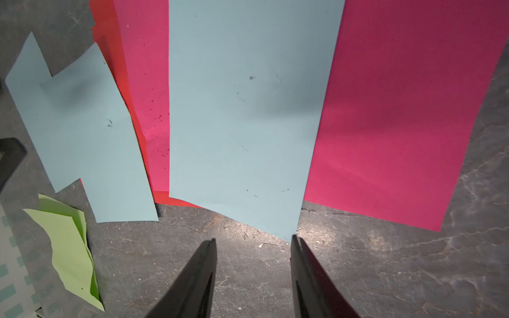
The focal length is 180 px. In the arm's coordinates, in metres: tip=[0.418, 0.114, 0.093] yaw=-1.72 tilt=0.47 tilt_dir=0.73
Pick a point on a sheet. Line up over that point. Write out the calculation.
Sheet: pixel (417, 54)
Going straight down, the gripper lands at: (281, 198)
Error right in the picture ≈ 0.086 m
Error up in the picture ≈ 0.107 m
Picture right, in the arm's axes = (cos(yaw), sin(yaw)) = (cos(-1.72), sin(-1.72)) = (-0.149, -0.989)
Picture up, in the arm's axes = (-sin(yaw), cos(yaw)) = (0.989, -0.149)
Move = error right · picture right + error up · picture up = 0.086 · (-0.149, -0.989) + 0.107 · (0.989, -0.149) = (0.093, -0.101) m
Goal = tip + move = (0.418, 0.114) + (0.093, -0.101) = (0.511, 0.013) m
Length of the move = √(0.093² + (-0.101)²) = 0.137 m
Lined up before the move (within 0.02 m)? 0.137 ≥ 0.02, so no
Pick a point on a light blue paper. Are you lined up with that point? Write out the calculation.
Light blue paper: pixel (251, 52)
Going straight down, the gripper lands at: (281, 198)
Error right in the picture ≈ -0.029 m
Error up in the picture ≈ 0.120 m
Picture right, in the arm's axes = (cos(yaw), sin(yaw)) = (cos(-1.72), sin(-1.72)) = (-0.149, -0.989)
Picture up, in the arm's axes = (-sin(yaw), cos(yaw)) = (0.989, -0.149)
Move = error right · picture right + error up · picture up = -0.029 · (-0.149, -0.989) + 0.120 · (0.989, -0.149) = (0.123, 0.011) m
Goal = tip + move = (0.418, 0.114) + (0.123, 0.011) = (0.541, 0.125) m
Length of the move = √(0.123² + 0.011²) = 0.123 m
Lined up (within 0.02 m)? 0.123 ≥ 0.02, so no
